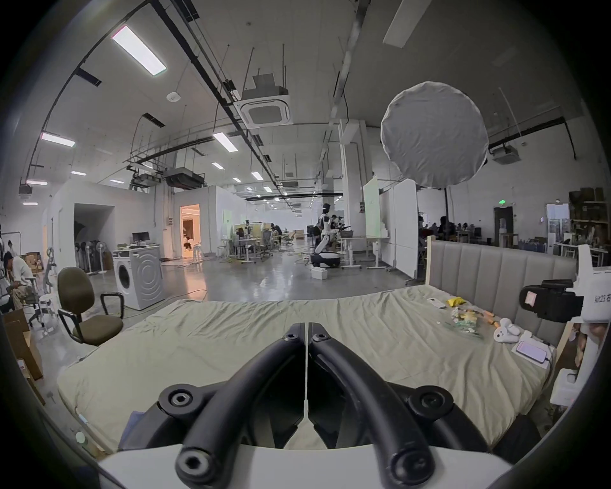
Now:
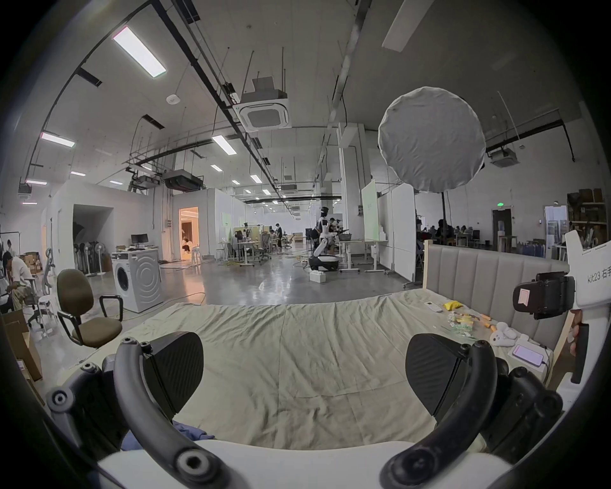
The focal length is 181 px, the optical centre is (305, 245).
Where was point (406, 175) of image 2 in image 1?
[409, 170]
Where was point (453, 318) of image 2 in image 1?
[457, 314]
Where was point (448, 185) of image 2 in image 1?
[451, 181]
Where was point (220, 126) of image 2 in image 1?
[220, 123]
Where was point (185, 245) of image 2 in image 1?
[187, 243]
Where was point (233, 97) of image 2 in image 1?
[233, 94]
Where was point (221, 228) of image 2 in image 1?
[223, 226]
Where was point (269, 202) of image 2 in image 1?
[270, 199]
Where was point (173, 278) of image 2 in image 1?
[175, 275]
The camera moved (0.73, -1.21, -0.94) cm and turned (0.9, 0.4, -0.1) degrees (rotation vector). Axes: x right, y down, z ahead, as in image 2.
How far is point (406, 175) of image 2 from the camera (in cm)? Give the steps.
Same point in image 1: (409, 170)
Lens distortion: too large to triangulate
Estimated depth ≈ 125.3 cm
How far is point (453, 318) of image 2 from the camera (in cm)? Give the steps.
Same point in image 1: (457, 314)
Lens distortion: too large to triangulate
Estimated depth ≈ 64.1 cm
